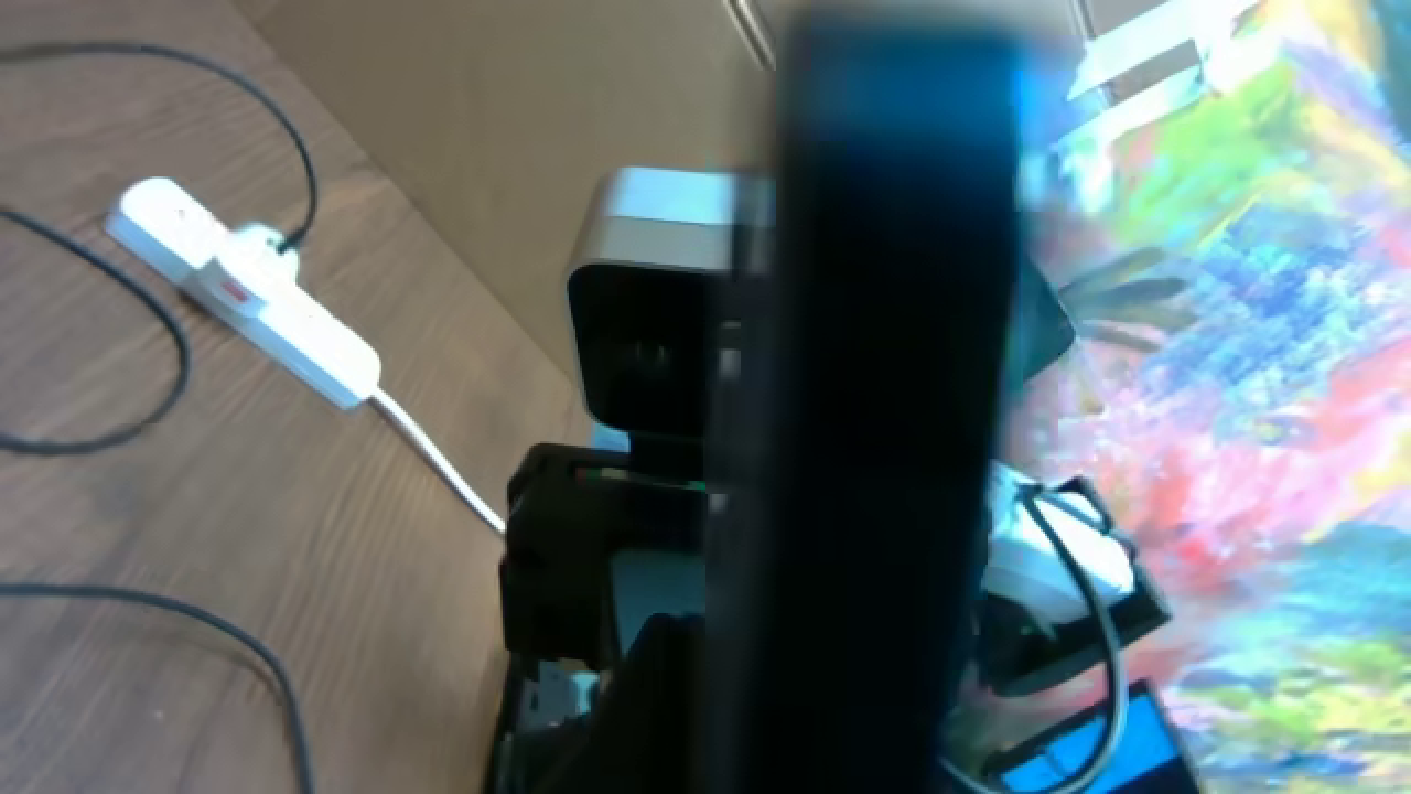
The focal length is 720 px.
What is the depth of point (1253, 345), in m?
1.054
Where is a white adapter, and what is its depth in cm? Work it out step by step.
Location: (228, 265)
Edges: (228, 322), (281, 251)
Size in pixels = √((281 − 228)² + (322 − 251)²) = 89 px
Real size ≈ 6.4 cm
Depth = focal length × real size / size in pixels = 720 × 6.4 / 89 = 51.8 cm
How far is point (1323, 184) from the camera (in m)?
0.914
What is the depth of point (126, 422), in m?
0.425
